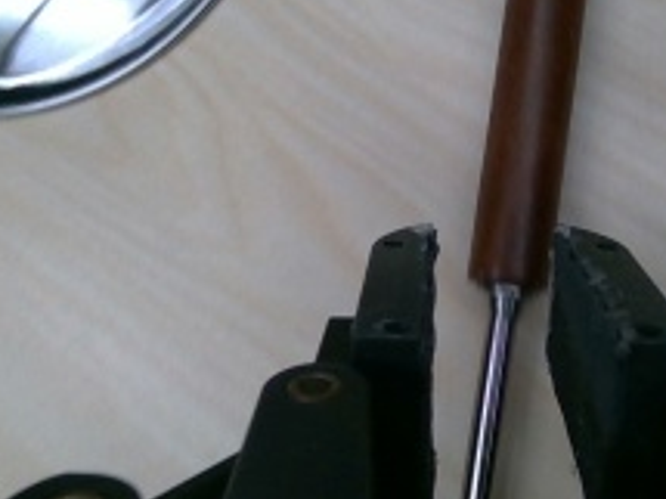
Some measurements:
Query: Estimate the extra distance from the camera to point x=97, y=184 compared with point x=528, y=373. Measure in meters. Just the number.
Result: 0.033
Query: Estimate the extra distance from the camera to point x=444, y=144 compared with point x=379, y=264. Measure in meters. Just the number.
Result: 0.070
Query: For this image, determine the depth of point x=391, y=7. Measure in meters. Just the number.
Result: 0.166
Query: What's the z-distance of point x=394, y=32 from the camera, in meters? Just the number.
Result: 0.165
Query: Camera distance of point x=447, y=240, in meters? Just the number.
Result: 0.157
